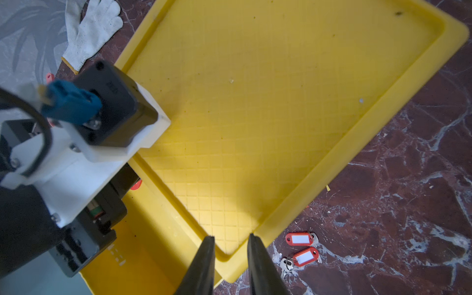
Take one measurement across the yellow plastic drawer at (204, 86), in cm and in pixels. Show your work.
Actual span ≈ 18.0 cm
Endpoints: (141, 25), (316, 194)
Span in the image = sqrt((316 - 141)^2 + (194 - 25)^2) = 243 px
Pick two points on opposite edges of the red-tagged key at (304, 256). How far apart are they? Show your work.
Actual span ≈ 4.8 cm
Endpoints: (293, 261), (317, 251)
Span in the image = sqrt((317 - 293)^2 + (261 - 251)^2) = 26 px
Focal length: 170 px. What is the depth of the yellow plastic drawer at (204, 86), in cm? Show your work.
Distance = focal length * actual span / span in the image = 170 * 18.0 / 243 = 12.6 cm
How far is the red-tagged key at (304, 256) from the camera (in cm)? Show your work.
Distance = focal length * actual span / span in the image = 170 * 4.8 / 26 = 31.4 cm
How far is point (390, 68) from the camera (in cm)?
9.9
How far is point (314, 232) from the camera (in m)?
0.311
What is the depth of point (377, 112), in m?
0.098
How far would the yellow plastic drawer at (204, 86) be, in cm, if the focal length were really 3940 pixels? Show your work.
Distance = focal length * actual span / span in the image = 3940 * 18.0 / 243 = 291.9 cm
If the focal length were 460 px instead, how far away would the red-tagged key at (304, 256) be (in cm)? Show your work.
Distance = focal length * actual span / span in the image = 460 * 4.8 / 26 = 84.9 cm
